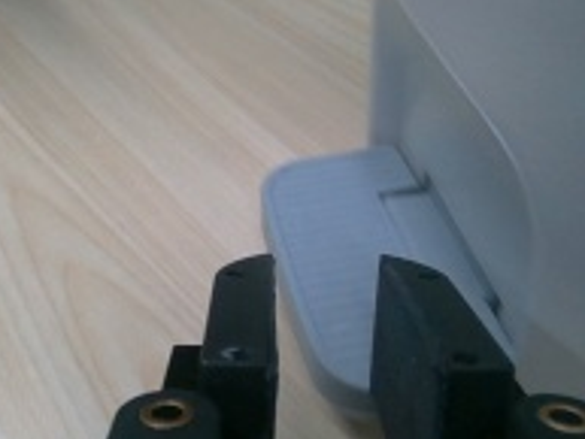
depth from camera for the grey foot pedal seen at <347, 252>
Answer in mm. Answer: Approx. 144 millimeters
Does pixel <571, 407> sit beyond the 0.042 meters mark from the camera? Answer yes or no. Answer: Yes
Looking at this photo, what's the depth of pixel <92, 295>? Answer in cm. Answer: Approx. 17.2 centimeters
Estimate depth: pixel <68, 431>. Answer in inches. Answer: Approx. 5.7 inches
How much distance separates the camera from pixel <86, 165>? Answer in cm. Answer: Approx. 20.9 centimeters
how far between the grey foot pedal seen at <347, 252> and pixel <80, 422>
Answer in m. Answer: Approx. 0.072 meters
